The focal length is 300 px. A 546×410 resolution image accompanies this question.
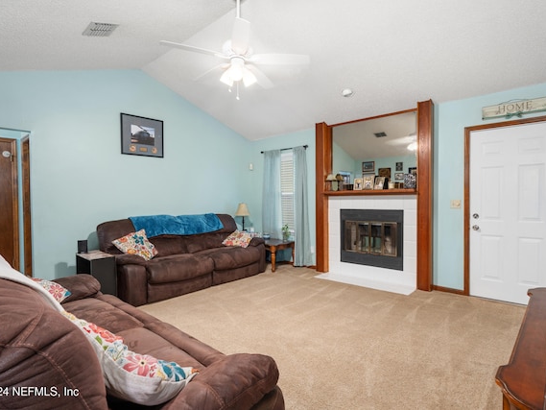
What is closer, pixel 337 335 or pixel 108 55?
pixel 337 335

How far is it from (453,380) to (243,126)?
4.88 meters

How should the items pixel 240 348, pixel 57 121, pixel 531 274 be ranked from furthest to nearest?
pixel 57 121 → pixel 531 274 → pixel 240 348

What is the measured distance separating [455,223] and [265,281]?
8.82 feet

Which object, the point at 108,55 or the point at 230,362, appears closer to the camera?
the point at 230,362

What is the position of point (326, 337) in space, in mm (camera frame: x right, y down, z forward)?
(478, 1173, 2671)

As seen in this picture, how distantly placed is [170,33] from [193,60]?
669 millimetres

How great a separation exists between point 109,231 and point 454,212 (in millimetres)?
4464

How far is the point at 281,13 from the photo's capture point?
9.77 feet

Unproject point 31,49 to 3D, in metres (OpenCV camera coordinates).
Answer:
(-2.43, -1.57, 3.12)

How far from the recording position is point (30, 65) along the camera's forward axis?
11.6 feet

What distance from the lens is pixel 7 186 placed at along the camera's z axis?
387cm

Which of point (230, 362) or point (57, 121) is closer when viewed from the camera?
point (230, 362)

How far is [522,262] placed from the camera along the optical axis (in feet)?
11.0

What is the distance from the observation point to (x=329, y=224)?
16.5 ft

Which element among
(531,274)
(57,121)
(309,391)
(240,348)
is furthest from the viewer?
(57,121)

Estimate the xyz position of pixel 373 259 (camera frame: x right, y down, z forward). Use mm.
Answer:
(1526, 828, 4542)

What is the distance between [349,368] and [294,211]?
3.48 m

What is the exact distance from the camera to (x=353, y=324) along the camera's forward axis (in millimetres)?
2948

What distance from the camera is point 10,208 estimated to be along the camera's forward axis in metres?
3.90

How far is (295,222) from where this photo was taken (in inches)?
210

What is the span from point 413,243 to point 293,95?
8.83 feet

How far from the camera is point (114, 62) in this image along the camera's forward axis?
13.3ft
